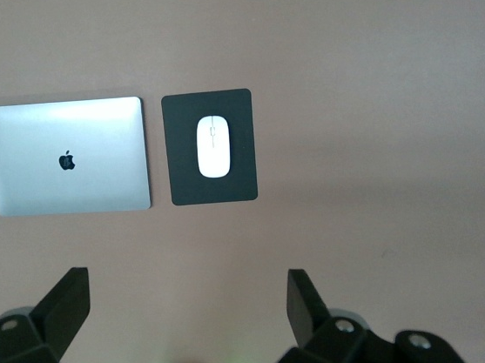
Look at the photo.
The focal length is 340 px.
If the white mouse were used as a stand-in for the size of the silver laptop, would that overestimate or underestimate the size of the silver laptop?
Underestimate

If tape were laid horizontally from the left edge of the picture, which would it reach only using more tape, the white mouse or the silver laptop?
The white mouse

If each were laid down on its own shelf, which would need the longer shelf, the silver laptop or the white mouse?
The silver laptop

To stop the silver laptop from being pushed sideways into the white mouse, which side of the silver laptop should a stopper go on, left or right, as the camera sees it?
Right

